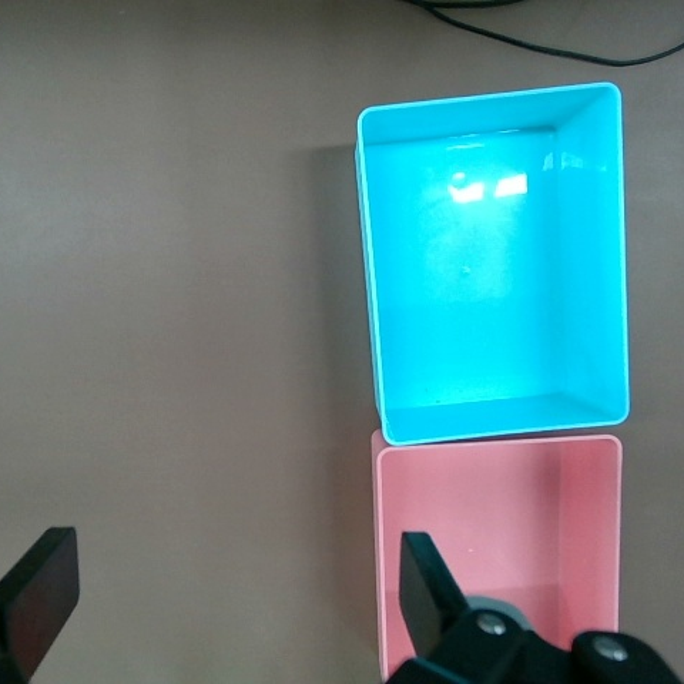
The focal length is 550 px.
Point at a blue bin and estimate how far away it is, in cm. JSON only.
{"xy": [493, 198], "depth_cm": 60.4}
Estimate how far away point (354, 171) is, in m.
0.604
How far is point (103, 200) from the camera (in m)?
0.611
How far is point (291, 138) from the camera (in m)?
0.601
